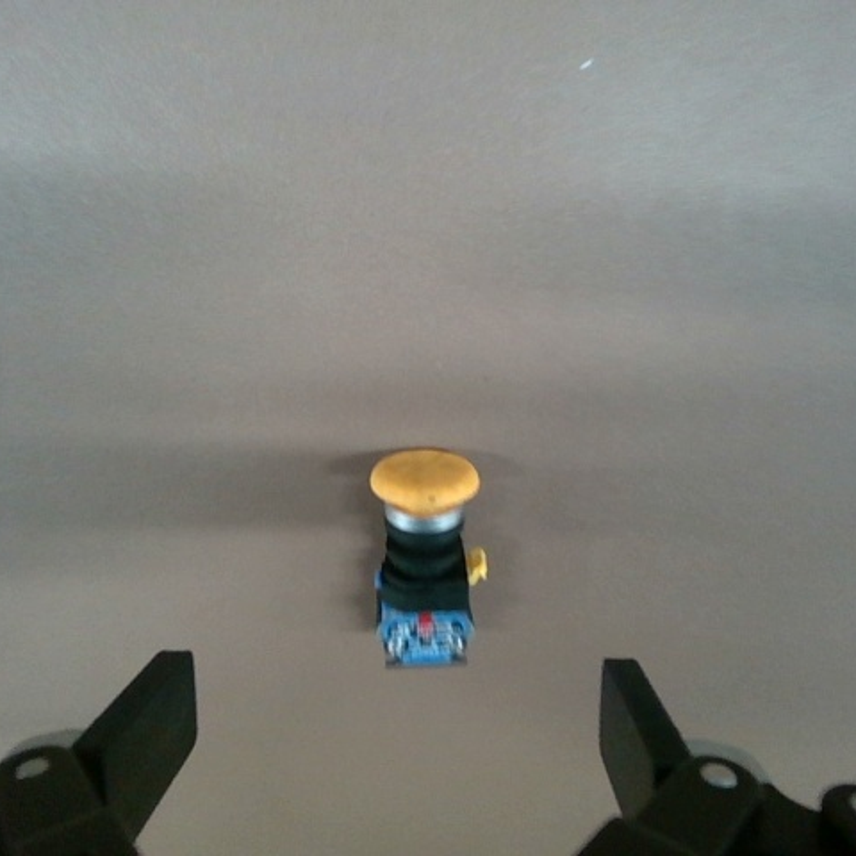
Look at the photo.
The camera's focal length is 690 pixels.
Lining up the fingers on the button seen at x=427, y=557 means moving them 0.5 centimeters to the right and 1.1 centimeters up.
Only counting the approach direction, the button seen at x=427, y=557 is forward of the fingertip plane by 8.5 centimeters.
